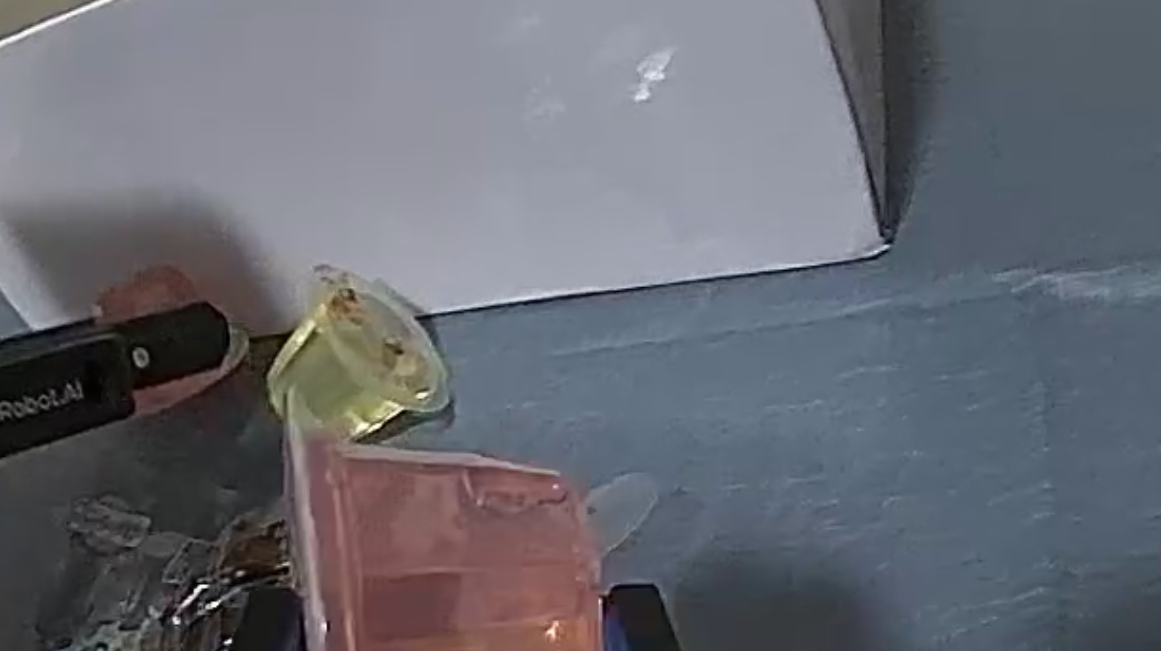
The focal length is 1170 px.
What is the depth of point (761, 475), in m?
0.239
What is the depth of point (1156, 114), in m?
0.260
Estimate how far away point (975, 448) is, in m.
0.218
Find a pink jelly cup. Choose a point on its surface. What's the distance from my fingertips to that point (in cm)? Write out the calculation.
Where the fingertips would meet: at (449, 644), depth ≈ 12.9 cm
Pink jelly cup: at (445, 606), depth ≈ 10.7 cm
Ahead = object depth - fingertip depth = 10.7 - 12.9 = -2.2 cm
Right of the fingertips ≈ -0.1 cm
Down from the fingertips ≈ -1.0 cm
Total distance = √(ahead² + right² + down²) = √((-2.2)² + (-0.1)² + (-1.0)²) = 2.4 cm
